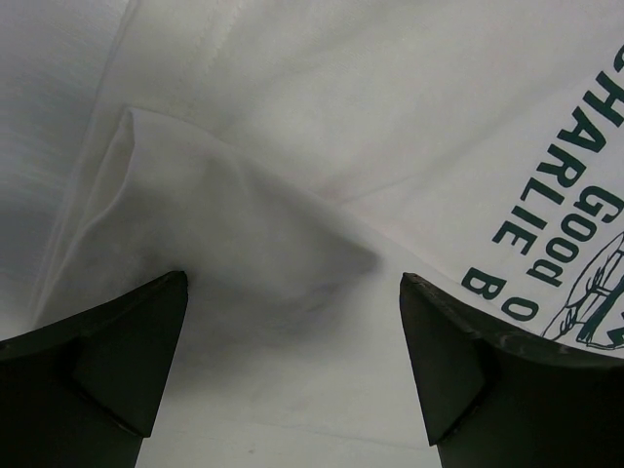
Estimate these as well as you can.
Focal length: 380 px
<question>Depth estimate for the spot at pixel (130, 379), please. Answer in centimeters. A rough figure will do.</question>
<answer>Looks like 10 cm.</answer>
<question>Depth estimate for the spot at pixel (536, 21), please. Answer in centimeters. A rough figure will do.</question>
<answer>Looks like 15 cm.</answer>
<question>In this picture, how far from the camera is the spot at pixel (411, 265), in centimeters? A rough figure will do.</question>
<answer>Roughly 18 cm.</answer>
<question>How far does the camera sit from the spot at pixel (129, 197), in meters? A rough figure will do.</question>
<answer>0.13 m.</answer>
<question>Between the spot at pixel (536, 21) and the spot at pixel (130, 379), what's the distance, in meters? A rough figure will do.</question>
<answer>Around 0.19 m.</answer>
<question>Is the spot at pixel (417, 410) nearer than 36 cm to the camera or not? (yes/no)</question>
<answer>Yes</answer>
